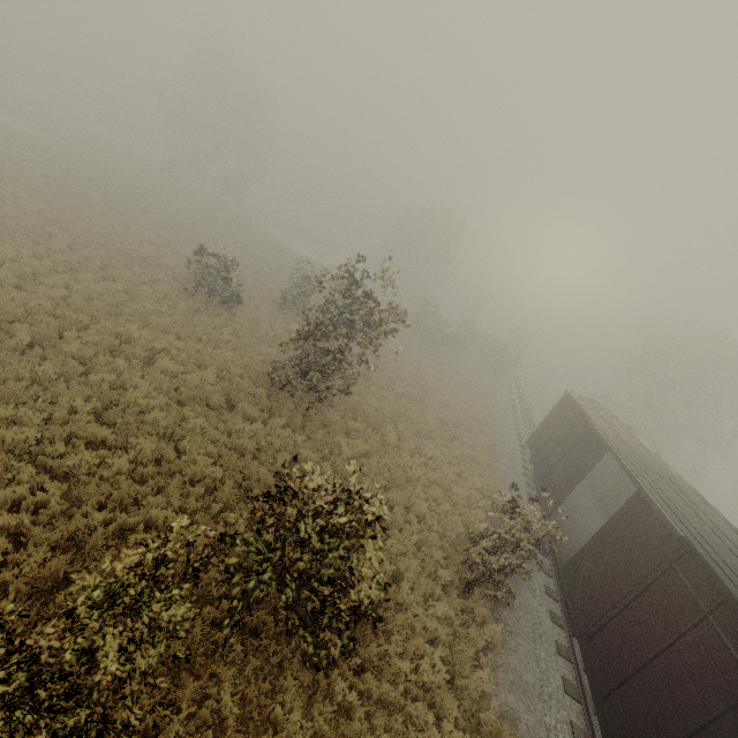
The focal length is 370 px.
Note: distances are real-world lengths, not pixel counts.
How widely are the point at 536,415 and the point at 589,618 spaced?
86.7 ft

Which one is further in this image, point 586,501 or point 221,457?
point 586,501

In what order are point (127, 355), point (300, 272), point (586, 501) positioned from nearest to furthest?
1. point (127, 355)
2. point (586, 501)
3. point (300, 272)

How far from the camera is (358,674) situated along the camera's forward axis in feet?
25.2

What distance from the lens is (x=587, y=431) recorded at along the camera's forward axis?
14898 mm

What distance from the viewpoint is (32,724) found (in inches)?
163

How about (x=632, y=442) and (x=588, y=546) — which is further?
(x=632, y=442)

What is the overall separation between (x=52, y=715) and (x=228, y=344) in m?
14.2

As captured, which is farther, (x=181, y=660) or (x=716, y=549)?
(x=716, y=549)

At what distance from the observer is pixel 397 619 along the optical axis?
8.76 meters

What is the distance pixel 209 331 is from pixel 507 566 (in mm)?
14922

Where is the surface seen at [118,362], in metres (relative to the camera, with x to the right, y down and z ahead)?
(-7.92, -0.20, 11.66)

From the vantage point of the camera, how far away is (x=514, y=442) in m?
23.8

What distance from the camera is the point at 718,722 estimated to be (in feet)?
18.2

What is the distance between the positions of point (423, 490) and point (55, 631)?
12.4 metres

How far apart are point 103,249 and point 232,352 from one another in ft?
31.8

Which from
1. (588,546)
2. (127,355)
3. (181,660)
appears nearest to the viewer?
(181,660)

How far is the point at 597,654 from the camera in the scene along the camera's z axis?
324 inches

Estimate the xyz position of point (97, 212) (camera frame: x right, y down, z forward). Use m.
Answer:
(-17.01, -9.79, 23.11)
